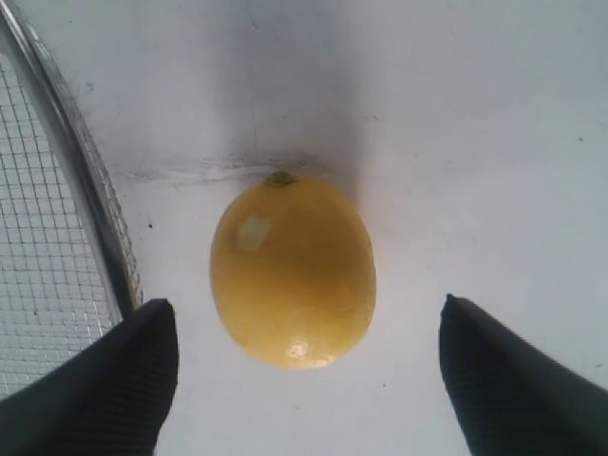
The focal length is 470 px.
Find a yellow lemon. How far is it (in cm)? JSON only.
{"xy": [293, 270], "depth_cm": 13.1}
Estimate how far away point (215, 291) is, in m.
0.148
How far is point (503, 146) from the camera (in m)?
0.163
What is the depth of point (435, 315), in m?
0.184
